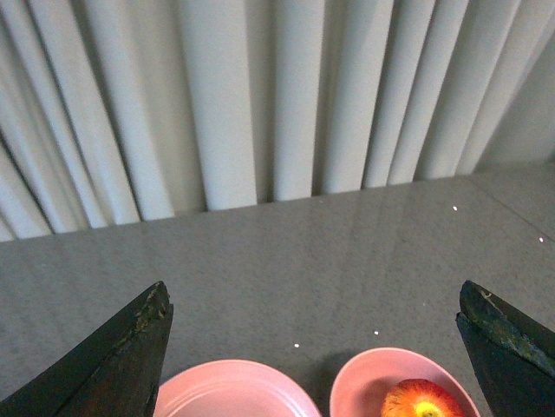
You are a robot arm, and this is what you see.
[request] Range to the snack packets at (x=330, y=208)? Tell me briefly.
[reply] I can't see the snack packets here.
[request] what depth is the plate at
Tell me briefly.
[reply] The camera is separated from the plate by 35.9 cm.
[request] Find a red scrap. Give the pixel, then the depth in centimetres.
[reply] No red scrap in view, so I can't say.
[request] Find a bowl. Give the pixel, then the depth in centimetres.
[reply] (x=369, y=382), 35.3 cm
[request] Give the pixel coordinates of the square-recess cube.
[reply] I can't tell, because I don't see any square-recess cube.
